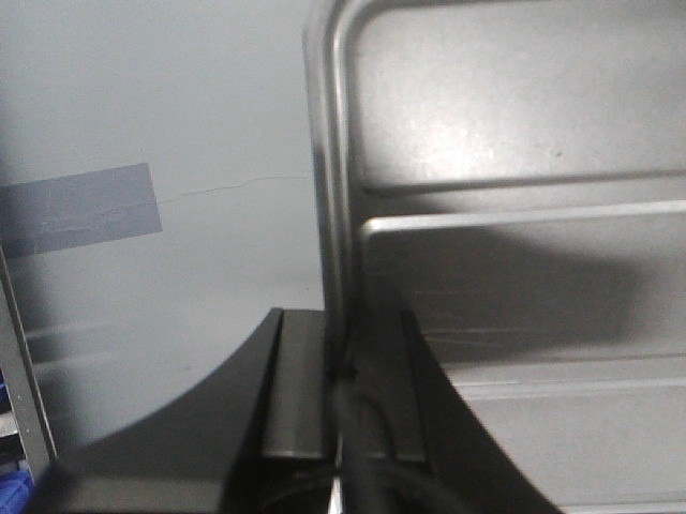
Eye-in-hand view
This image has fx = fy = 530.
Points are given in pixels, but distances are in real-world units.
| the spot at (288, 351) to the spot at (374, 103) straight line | 53mm. |
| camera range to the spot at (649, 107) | 113mm. |
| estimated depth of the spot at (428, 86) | 110mm. |
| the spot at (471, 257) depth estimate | 120mm. |
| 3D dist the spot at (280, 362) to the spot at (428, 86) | 63mm. |
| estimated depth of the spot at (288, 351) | 98mm. |
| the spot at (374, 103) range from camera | 110mm. |
